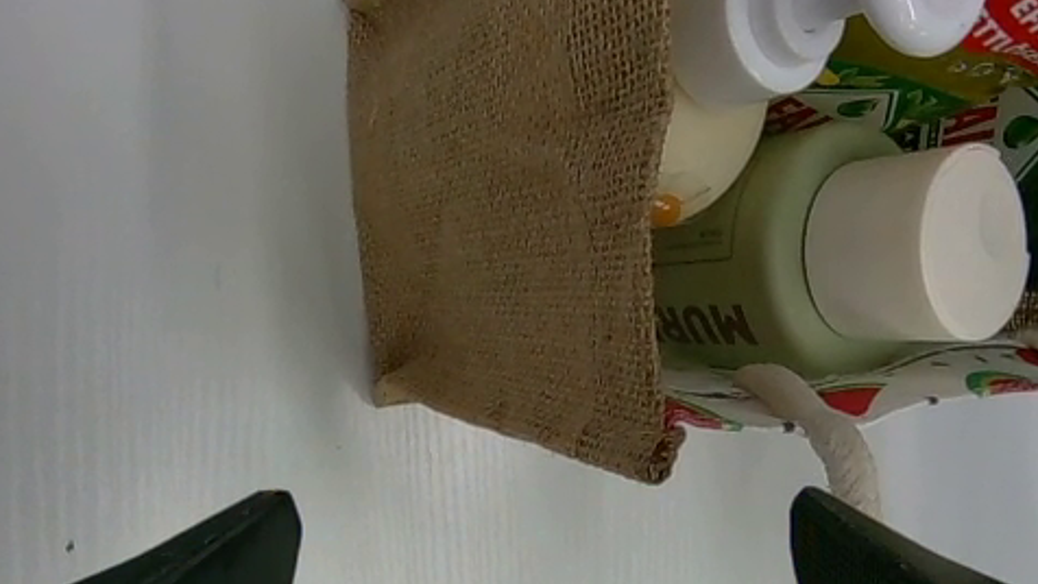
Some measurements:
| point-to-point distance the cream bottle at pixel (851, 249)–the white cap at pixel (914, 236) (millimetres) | 16 |
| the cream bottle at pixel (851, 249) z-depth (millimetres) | 204 |
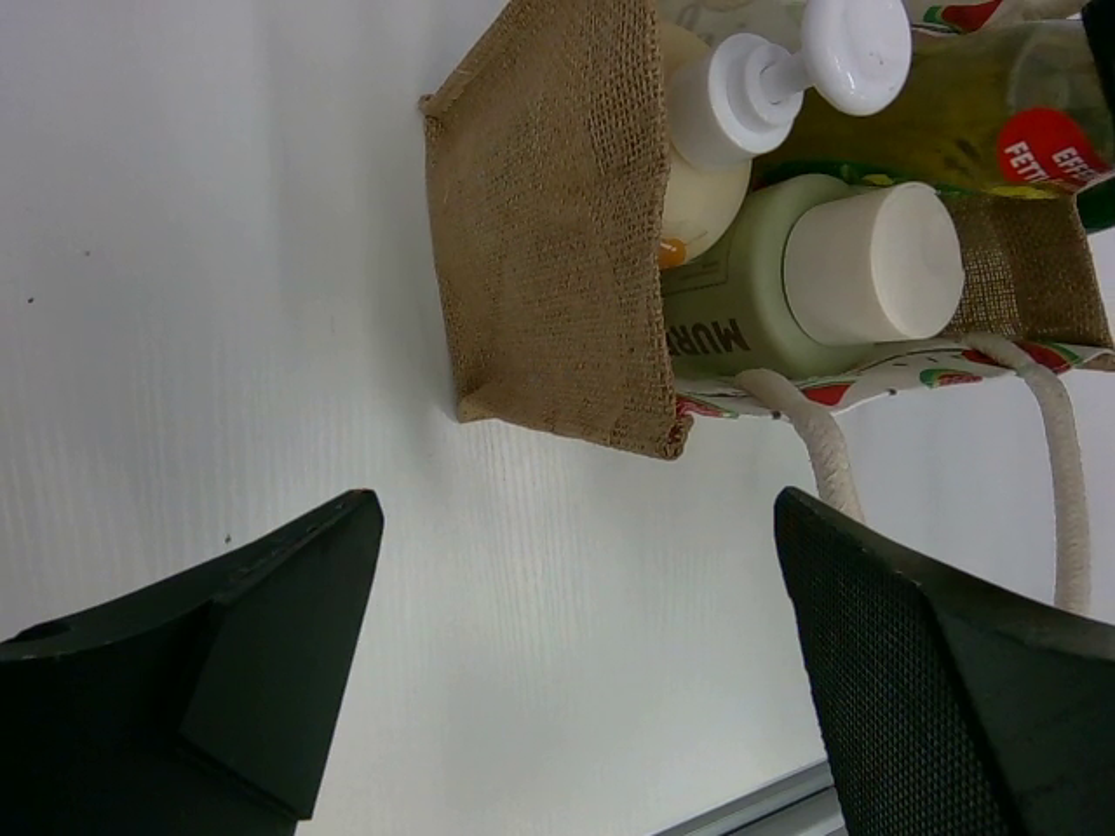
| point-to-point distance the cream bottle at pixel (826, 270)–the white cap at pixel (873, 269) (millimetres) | 15 |
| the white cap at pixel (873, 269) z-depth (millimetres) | 194 |
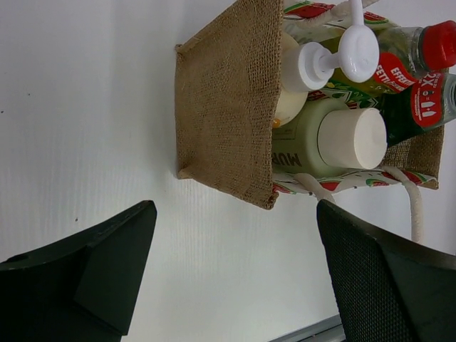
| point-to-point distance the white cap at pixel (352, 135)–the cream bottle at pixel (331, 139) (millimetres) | 17 |
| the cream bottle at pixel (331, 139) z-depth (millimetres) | 214 |
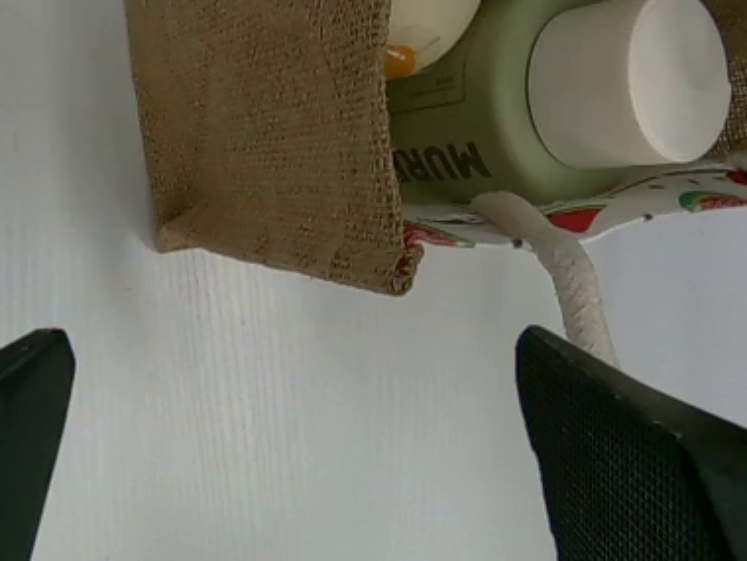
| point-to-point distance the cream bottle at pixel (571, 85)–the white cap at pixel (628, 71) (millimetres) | 16 |
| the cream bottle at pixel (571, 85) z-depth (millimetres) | 207 |
